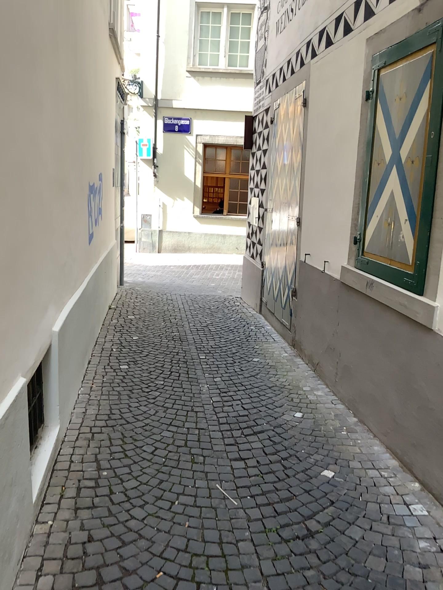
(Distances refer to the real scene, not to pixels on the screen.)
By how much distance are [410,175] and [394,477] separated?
180 centimetres

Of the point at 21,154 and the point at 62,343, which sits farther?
the point at 62,343

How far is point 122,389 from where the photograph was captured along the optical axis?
12.9 feet

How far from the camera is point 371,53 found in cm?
342

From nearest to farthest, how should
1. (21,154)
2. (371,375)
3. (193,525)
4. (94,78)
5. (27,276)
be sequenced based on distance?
(21,154), (27,276), (193,525), (371,375), (94,78)

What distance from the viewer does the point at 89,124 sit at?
446 centimetres

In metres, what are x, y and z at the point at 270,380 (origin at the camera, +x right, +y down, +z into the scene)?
(0.44, 0.82, 4.38)

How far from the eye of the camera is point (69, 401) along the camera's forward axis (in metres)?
3.36

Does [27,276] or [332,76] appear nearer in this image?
[27,276]

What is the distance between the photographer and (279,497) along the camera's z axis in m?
2.66

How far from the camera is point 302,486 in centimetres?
277

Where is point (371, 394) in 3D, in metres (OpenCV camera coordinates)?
(1.05, 0.74, 3.42)

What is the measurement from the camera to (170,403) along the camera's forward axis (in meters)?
3.79

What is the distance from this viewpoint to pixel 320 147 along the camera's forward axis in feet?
14.4

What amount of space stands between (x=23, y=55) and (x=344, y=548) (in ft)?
8.64

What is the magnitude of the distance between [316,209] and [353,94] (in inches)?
41.7

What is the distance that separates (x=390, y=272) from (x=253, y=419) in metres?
1.43

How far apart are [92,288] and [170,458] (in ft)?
7.39

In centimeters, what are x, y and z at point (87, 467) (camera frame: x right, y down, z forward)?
(-75, 102, 279)

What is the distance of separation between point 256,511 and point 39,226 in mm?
1825

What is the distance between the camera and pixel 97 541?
7.25ft

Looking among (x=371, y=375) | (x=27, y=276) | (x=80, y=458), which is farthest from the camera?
(x=371, y=375)

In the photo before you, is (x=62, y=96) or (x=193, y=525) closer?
(x=193, y=525)
